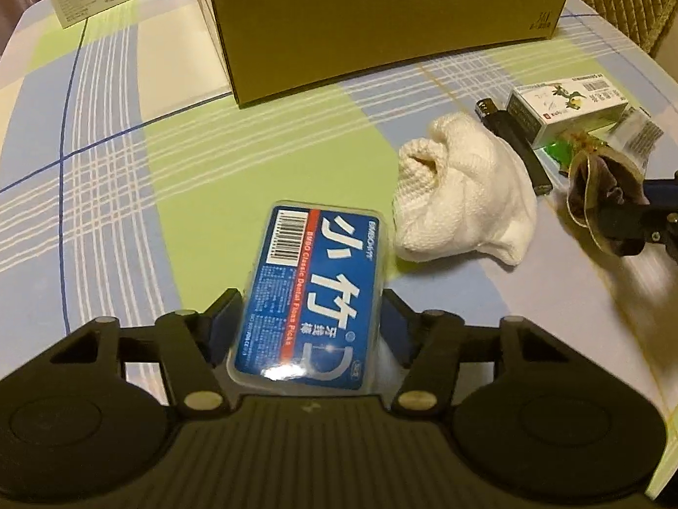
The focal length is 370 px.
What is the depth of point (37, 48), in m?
0.328
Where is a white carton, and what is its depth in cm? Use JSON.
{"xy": [585, 103], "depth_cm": 21.0}
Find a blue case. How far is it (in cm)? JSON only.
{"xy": [311, 311], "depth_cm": 13.3}
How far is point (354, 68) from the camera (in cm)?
25.5
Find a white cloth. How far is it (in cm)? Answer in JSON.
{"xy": [466, 194], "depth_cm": 14.1}
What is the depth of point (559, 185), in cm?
20.2
